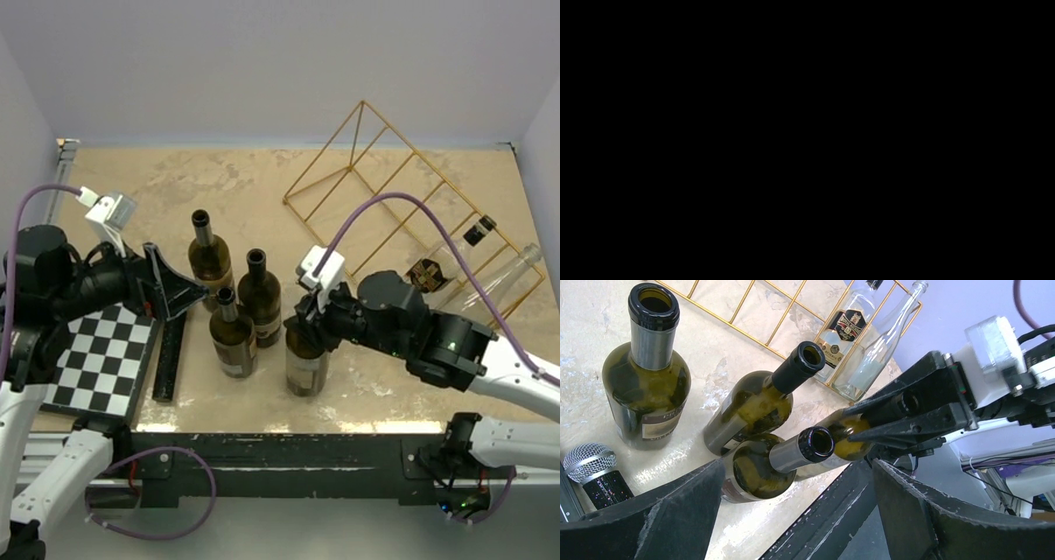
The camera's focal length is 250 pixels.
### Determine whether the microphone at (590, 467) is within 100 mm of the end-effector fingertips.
No

